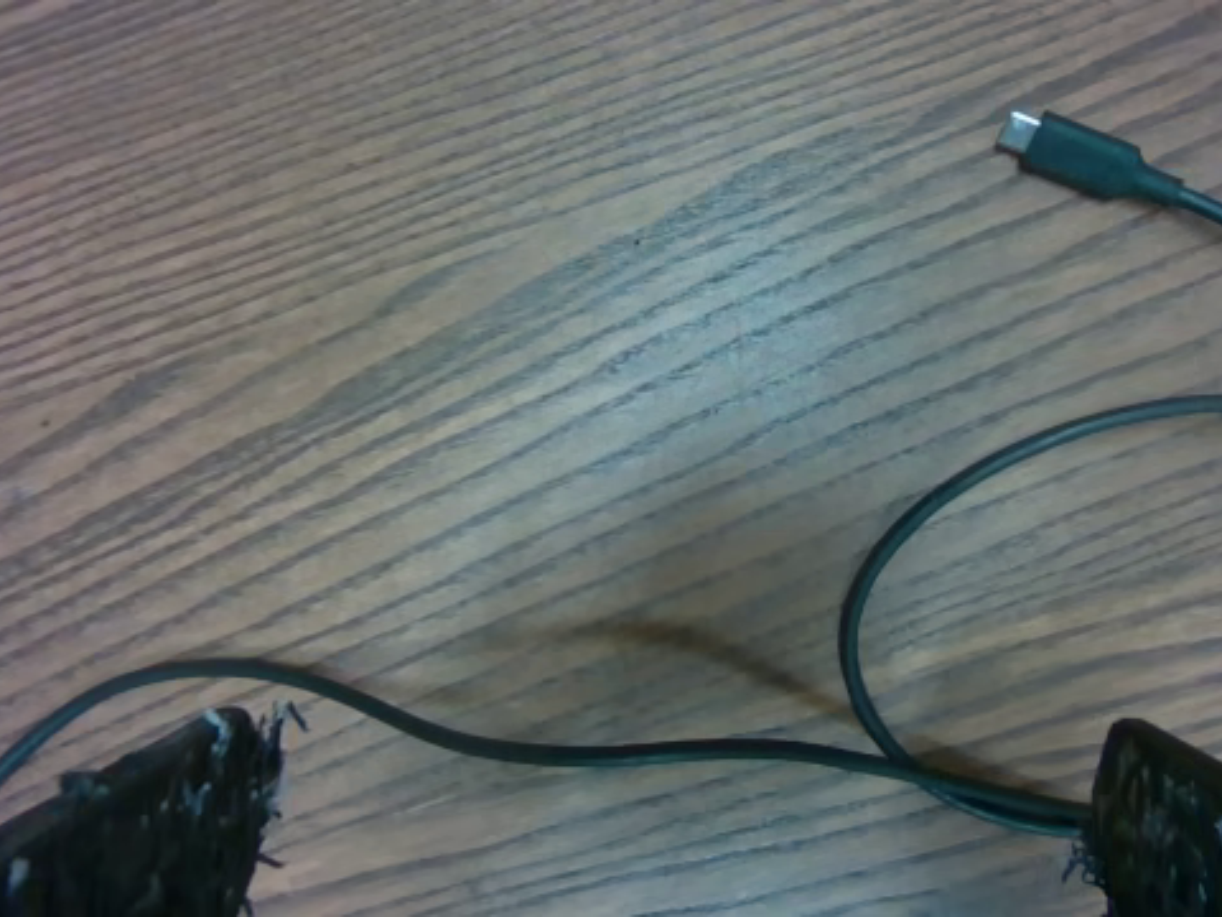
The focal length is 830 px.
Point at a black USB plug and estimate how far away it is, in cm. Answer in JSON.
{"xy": [1088, 161], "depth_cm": 18.5}
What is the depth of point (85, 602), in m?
0.197
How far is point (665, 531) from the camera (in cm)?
19.1
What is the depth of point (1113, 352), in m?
0.189
